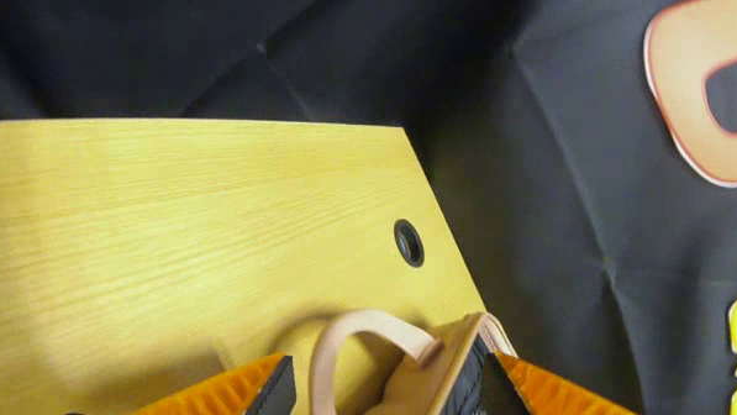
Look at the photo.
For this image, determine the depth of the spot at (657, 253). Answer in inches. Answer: roughly 14.8 inches
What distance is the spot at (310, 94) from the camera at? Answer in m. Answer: roughly 0.505 metres
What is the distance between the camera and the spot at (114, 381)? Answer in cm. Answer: roughly 10.3 centimetres
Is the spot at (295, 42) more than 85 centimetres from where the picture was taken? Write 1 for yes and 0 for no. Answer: 0
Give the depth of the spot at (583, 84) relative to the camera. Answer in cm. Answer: roughly 37.3 centimetres
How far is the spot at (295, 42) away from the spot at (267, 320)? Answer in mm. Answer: roughly 430 millimetres
